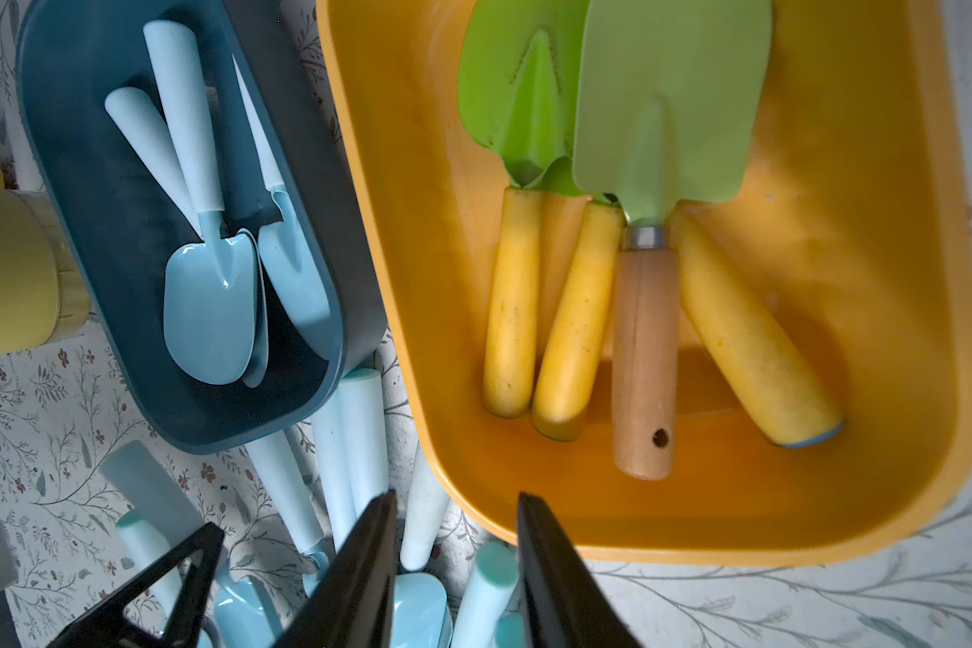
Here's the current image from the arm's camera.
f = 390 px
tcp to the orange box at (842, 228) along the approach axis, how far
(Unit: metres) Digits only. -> 0.063
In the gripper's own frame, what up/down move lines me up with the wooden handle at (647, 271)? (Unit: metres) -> 0.033 up
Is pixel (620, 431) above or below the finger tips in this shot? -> Above
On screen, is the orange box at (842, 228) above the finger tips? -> Yes
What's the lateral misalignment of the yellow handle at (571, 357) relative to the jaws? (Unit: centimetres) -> 4.7 right
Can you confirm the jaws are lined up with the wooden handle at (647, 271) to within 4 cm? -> No
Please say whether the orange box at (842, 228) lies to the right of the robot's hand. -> Yes
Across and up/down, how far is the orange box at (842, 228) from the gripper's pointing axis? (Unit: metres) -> 0.126 right, then 0.050 up
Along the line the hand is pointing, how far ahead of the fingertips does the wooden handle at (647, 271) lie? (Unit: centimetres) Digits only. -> 6.7
